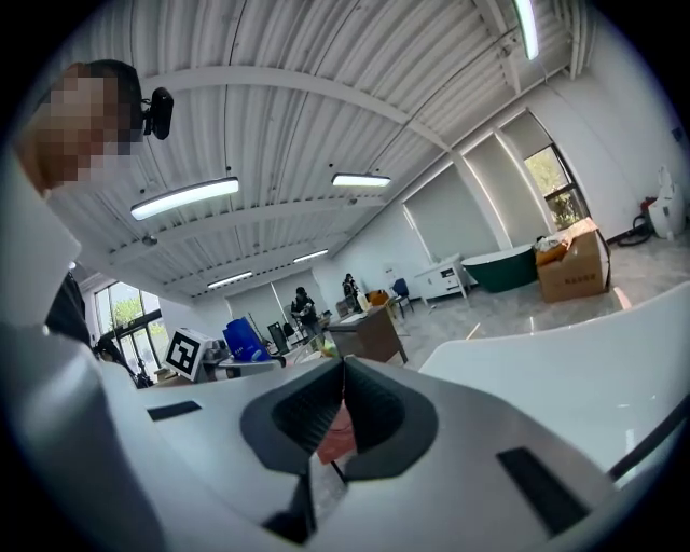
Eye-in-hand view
- I want to know how far pixel [329, 236] is from pixel [353, 242]. [m] Return JSON.
- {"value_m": 0.85}
- I want to know how far pixel [367, 151] is from pixel [199, 240]. [m] Return JSON.
- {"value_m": 3.17}
- I want to know how far pixel [377, 139] is from pixel [265, 254]. [m] Return JSON.
- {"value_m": 3.55}
- For this image, is pixel [449, 347] less than 0.5 m away from the camera? Return JSON.
- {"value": false}
- Which one is closer to the lens, pixel [353, 242] or pixel [367, 151], in this image? Return JSON.
- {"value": "pixel [367, 151]"}
- Which would the camera see as farther away: pixel [329, 236] or pixel [377, 139]? Return JSON.
- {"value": "pixel [329, 236]"}
- Please compare pixel [199, 240] and pixel [265, 254] and say which is nearer to the camera. Return JSON.
- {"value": "pixel [199, 240]"}
